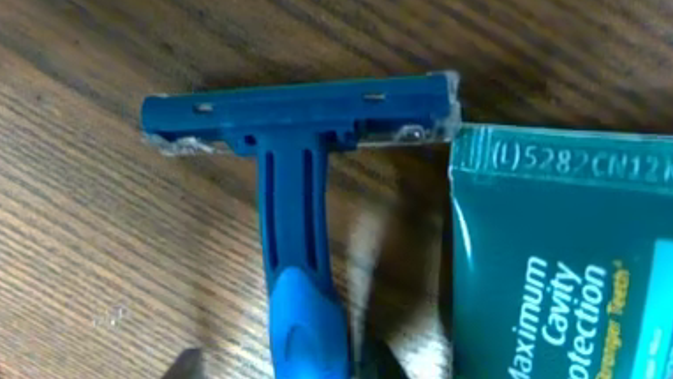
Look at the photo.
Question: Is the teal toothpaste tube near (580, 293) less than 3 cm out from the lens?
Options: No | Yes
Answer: No

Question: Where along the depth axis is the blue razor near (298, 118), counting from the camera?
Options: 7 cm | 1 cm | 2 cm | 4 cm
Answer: 7 cm

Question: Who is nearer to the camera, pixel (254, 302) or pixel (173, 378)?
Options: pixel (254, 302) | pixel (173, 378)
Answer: pixel (173, 378)

